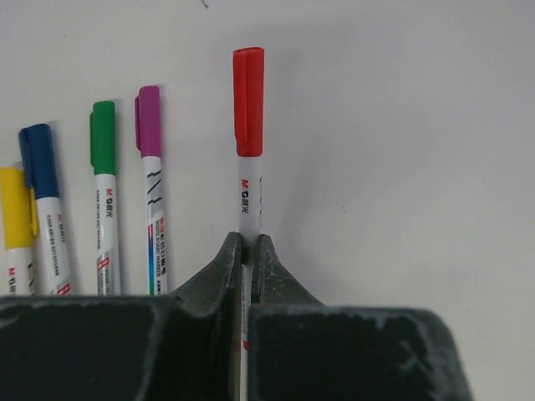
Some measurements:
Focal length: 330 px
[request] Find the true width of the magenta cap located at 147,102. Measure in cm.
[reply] about 1.4cm
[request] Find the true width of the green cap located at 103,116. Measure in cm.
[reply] about 1.2cm
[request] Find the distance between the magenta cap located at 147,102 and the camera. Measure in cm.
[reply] about 18.5cm
